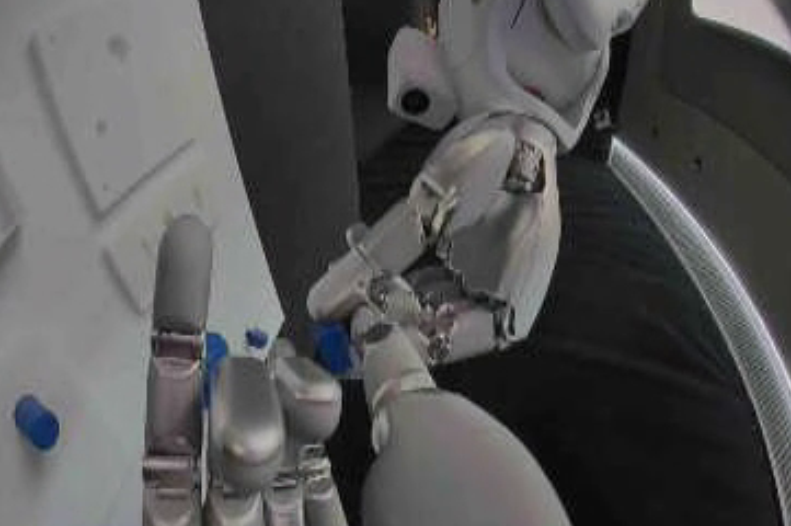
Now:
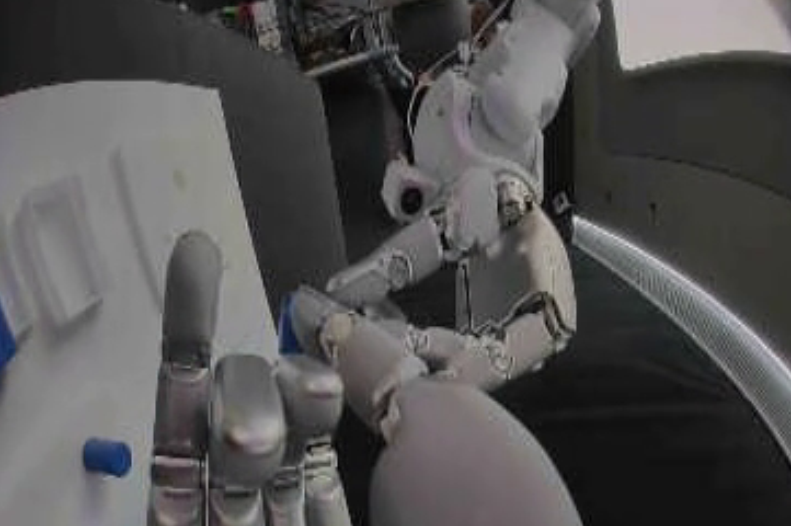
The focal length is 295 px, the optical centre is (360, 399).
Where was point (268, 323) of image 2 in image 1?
[243, 206]
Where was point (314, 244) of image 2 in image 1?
[311, 110]
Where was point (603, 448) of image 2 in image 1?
[602, 391]
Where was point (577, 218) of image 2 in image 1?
[616, 141]
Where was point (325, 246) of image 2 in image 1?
[325, 113]
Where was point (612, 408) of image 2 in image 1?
[618, 353]
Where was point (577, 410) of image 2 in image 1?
[582, 343]
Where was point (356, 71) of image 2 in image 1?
out of view
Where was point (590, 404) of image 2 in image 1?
[597, 340]
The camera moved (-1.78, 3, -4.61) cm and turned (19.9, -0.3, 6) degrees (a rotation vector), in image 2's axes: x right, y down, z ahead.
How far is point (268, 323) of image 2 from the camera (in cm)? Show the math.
In image 1: (243, 206)
Lens distortion: too large to triangulate
Depth ≈ 36.6 cm
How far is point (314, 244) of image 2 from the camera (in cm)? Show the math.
In image 1: (311, 110)
Lens distortion: too large to triangulate
Depth ≈ 52.9 cm
